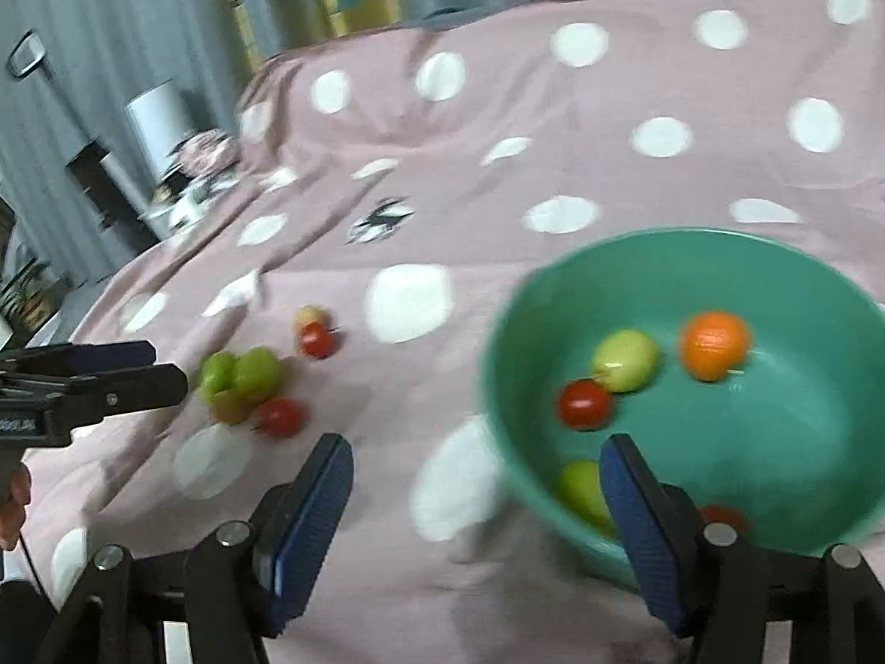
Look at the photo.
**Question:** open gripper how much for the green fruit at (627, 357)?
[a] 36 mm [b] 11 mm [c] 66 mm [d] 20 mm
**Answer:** a

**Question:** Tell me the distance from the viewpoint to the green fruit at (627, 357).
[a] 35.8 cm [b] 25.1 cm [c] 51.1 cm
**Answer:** b

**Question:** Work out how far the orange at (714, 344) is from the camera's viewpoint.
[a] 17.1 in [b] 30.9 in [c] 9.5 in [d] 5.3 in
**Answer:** c

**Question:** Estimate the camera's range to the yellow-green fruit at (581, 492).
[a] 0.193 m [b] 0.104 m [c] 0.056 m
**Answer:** a

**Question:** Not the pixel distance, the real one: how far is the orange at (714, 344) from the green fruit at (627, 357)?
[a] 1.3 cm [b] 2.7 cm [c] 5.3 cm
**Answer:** c

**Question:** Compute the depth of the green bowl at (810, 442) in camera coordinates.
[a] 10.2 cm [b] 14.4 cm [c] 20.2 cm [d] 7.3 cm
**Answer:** c

